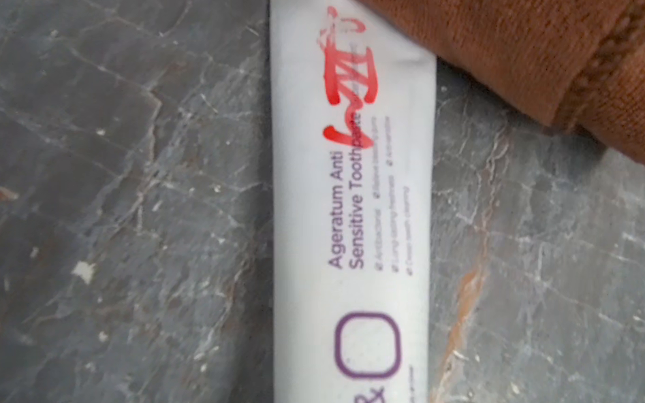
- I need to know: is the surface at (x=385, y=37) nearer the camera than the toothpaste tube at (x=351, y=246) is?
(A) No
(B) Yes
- (A) No
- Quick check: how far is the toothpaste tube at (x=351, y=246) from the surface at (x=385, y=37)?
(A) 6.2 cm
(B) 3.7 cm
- (A) 6.2 cm
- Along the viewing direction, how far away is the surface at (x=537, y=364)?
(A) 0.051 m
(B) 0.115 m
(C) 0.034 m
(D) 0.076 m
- (B) 0.115 m
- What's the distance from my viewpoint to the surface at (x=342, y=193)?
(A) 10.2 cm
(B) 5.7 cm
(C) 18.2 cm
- (A) 10.2 cm
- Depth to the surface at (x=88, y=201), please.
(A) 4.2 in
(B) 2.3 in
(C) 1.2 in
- (A) 4.2 in
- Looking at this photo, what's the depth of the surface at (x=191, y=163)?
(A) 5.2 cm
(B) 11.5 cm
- (B) 11.5 cm
